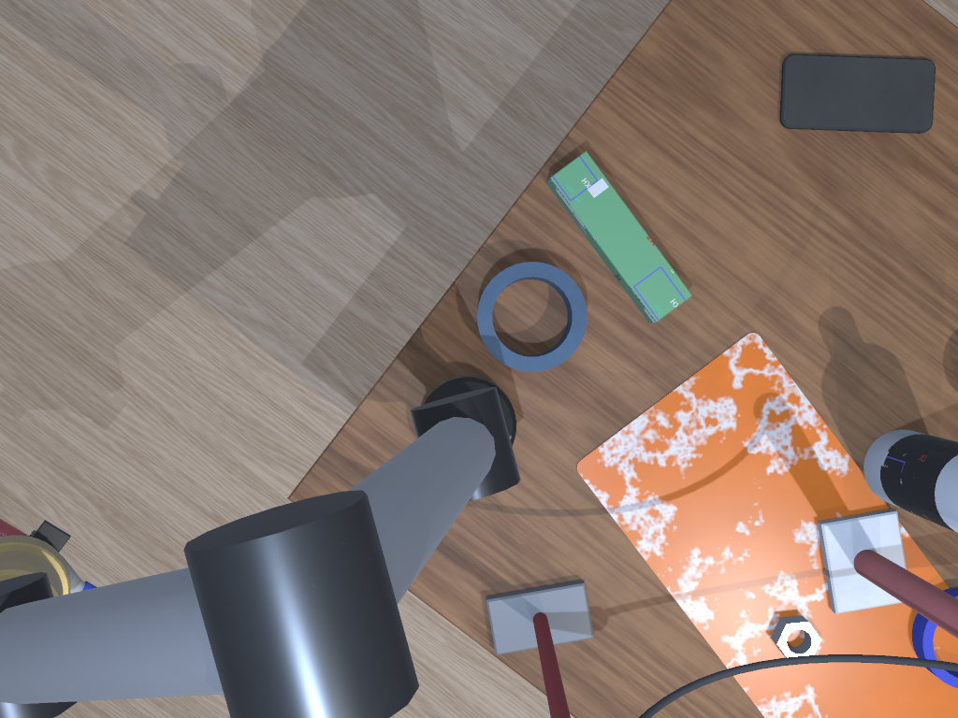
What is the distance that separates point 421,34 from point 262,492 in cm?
94.0

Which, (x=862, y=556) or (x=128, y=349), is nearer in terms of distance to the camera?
(x=862, y=556)

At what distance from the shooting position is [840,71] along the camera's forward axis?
37.09 inches

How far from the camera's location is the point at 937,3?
1.84 metres

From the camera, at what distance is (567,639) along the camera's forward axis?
95.3cm

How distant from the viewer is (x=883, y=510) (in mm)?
960

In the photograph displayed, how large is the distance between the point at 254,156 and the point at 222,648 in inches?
63.74

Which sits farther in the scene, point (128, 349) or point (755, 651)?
point (128, 349)

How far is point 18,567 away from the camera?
65.3 cm

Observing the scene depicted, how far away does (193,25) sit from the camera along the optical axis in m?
1.84

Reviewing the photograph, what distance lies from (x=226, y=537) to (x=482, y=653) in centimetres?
161.4

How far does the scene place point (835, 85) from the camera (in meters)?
0.94

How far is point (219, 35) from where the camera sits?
1845mm

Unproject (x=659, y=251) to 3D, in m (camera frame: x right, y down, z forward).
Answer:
(0.172, -0.102, 0.917)

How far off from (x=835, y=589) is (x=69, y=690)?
737 mm

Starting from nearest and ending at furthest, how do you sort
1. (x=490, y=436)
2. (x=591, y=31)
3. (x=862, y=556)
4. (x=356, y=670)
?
(x=356, y=670) < (x=490, y=436) < (x=862, y=556) < (x=591, y=31)

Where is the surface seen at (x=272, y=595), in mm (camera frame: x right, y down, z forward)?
(-73, 83, 339)
